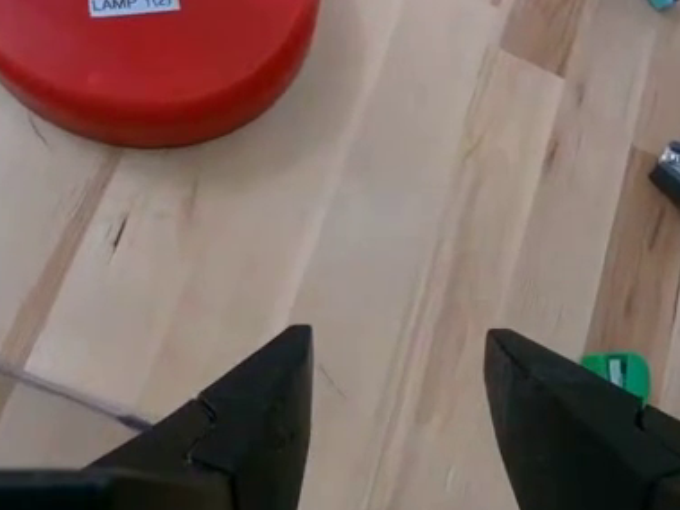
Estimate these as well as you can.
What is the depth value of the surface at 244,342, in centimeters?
Approximately 23.9 centimeters.

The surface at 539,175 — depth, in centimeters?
28.2 centimeters, roughly.

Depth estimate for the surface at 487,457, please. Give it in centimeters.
Roughly 25.0 centimeters.

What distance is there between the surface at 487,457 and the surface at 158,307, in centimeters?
approx 15.3 centimeters

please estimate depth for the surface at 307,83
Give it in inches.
10.5 inches, roughly.

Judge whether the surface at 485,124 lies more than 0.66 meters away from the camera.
Nope

